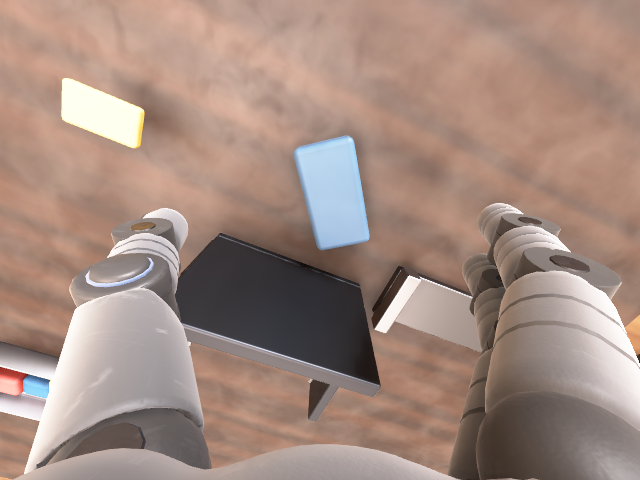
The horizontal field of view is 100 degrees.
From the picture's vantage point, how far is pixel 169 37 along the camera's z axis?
198 millimetres

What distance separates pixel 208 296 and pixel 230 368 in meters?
0.201

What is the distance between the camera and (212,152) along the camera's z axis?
0.758ft

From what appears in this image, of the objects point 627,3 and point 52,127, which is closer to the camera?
point 627,3

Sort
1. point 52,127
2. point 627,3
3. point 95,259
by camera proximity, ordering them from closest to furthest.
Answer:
point 627,3 < point 52,127 < point 95,259

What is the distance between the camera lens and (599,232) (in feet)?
0.834

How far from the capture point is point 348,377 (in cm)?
17.0

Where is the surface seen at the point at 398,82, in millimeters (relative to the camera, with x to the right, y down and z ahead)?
(60, -121, 207)

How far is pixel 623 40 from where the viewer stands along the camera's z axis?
194 millimetres

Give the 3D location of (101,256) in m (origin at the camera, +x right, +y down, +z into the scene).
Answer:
(-0.222, 0.017, 0.275)

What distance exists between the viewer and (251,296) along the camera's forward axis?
0.199 m

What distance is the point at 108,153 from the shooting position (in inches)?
9.17

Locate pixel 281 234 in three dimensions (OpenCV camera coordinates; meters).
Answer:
(-0.037, -0.005, 0.261)

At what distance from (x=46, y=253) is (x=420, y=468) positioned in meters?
0.377

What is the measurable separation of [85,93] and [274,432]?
436 millimetres

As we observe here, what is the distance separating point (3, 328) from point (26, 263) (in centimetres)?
11.0

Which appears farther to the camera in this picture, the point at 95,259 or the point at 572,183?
the point at 95,259

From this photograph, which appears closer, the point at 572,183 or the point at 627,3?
the point at 627,3

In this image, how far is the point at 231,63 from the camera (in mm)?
204

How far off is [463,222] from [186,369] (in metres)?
0.255

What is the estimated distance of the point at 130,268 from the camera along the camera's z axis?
85 millimetres

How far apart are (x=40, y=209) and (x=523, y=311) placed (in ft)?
1.210

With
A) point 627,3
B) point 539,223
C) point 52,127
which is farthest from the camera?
point 52,127
